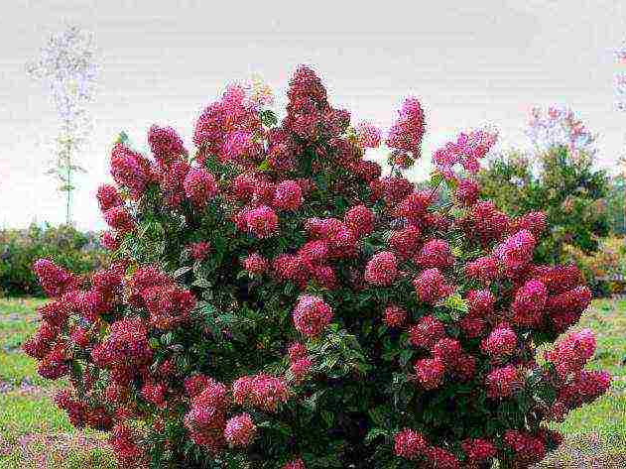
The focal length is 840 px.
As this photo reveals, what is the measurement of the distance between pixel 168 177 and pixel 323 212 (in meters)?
0.86

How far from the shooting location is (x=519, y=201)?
2370 centimetres

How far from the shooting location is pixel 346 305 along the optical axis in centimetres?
415

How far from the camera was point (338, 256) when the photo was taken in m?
4.14

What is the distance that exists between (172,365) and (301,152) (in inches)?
52.8

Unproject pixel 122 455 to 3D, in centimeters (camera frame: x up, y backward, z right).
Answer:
(-120, -453, -103)

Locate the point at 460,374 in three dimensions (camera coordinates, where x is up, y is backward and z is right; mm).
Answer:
(-674, -4036, 712)

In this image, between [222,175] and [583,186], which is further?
[583,186]

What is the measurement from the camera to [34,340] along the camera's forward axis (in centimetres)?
480

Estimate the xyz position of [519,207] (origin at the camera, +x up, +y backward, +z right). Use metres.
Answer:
(0.75, -23.57, 5.80)

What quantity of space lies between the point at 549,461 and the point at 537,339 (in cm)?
239

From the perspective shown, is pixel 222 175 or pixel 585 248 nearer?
pixel 222 175

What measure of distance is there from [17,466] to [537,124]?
116 feet

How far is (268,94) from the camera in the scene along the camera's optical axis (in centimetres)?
497

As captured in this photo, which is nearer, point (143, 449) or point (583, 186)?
point (143, 449)

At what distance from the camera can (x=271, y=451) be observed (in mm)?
3999

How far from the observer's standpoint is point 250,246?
426cm

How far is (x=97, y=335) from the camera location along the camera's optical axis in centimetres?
465

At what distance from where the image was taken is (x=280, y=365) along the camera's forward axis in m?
4.01

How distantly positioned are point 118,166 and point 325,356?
1.52m

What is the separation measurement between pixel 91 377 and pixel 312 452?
150cm
